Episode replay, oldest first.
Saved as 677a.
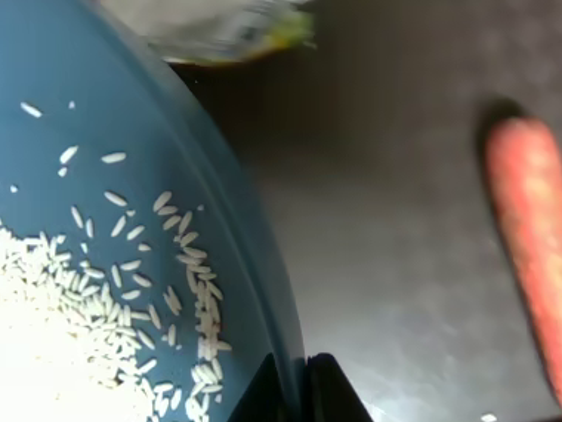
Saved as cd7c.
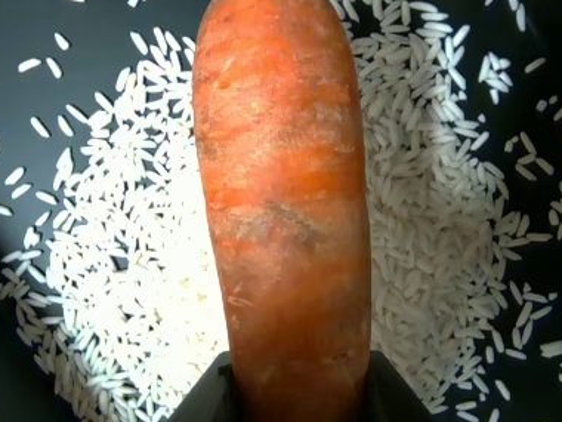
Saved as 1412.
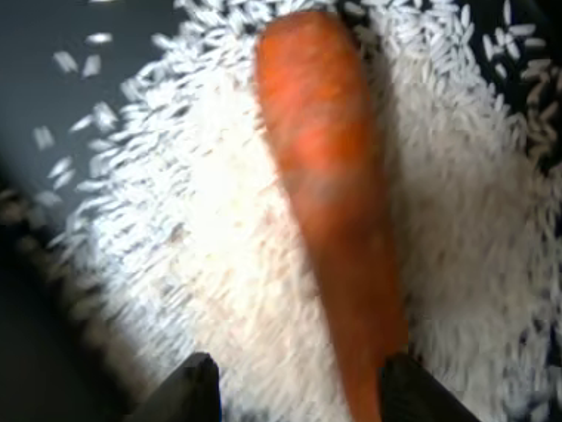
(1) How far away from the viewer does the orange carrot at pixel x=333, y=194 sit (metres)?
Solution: 0.114 m
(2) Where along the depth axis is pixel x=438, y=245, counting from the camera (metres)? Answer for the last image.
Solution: 0.139 m
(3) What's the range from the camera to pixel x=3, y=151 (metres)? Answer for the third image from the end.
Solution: 0.147 m
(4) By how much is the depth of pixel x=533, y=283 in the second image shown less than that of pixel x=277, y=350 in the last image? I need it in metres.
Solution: 0.022 m
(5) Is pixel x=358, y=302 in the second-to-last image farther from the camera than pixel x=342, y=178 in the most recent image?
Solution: no
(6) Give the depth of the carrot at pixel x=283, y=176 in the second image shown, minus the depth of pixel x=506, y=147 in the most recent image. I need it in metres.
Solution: -0.061 m
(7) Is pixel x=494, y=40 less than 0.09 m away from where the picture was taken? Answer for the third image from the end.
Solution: no
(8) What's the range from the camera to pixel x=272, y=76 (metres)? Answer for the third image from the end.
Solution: 0.218 m
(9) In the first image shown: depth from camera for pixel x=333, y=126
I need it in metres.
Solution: 0.215 m
